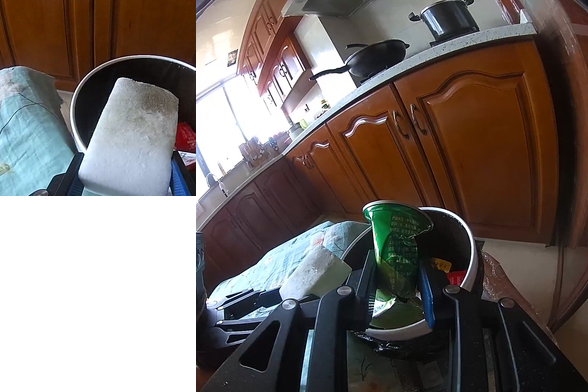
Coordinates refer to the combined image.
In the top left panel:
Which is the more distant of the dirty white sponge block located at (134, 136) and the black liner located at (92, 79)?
Farther: the black liner
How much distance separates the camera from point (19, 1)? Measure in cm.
I'd estimate 59.0cm.
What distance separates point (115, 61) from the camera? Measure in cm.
Roughly 26.3cm from the viewpoint.
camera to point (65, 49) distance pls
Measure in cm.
Estimated at 68.6cm.
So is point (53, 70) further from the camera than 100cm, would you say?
no
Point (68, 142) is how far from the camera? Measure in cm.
Roughly 21.1cm from the viewpoint.
